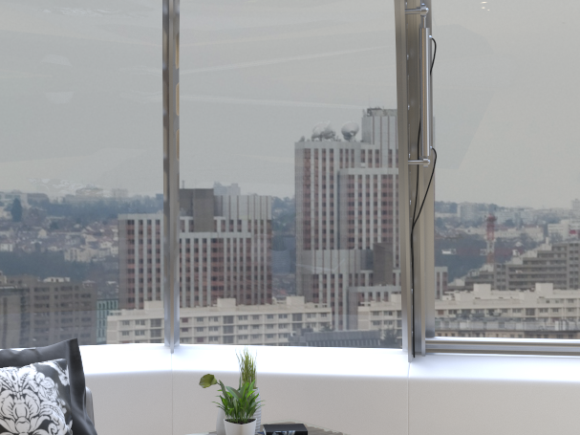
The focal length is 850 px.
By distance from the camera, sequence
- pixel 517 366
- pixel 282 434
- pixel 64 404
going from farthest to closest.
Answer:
pixel 517 366 → pixel 282 434 → pixel 64 404

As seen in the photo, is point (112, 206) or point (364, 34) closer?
point (364, 34)

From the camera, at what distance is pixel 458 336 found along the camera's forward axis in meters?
5.65

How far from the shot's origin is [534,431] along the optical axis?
16.6 ft

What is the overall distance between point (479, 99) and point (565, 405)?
1916mm

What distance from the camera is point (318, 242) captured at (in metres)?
5.67

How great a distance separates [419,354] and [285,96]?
190 cm

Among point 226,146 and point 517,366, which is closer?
point 517,366

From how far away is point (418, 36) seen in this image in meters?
4.99

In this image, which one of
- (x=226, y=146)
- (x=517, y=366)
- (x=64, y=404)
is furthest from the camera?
(x=226, y=146)

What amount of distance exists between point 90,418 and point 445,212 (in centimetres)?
254

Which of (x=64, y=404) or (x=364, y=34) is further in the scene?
(x=364, y=34)

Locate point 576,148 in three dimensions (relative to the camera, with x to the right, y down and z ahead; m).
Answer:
(1.74, -0.42, 5.20)

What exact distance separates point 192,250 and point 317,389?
133 cm

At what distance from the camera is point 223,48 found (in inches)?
215

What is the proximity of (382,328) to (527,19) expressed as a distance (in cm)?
217

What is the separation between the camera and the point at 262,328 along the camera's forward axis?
591 cm

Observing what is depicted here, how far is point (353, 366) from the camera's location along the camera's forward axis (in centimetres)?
541

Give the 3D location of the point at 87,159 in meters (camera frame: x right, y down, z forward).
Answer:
(-1.32, -0.38, 5.53)

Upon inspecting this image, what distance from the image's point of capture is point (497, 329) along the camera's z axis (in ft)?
18.3

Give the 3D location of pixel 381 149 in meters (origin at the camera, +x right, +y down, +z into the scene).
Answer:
(0.58, -0.43, 5.44)

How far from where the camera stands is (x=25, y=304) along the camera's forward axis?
18.5ft

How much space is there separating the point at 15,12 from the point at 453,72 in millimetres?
2665
